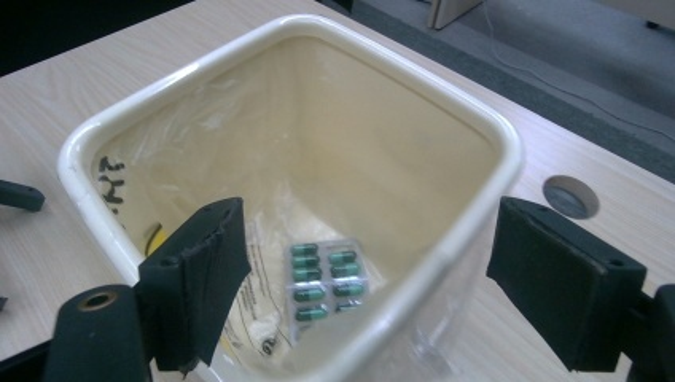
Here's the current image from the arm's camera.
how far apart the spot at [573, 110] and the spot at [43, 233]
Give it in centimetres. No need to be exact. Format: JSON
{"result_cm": 160}
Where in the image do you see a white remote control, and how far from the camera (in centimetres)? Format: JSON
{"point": null, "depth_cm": null}
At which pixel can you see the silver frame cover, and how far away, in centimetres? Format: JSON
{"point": null, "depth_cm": null}
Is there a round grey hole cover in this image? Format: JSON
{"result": true}
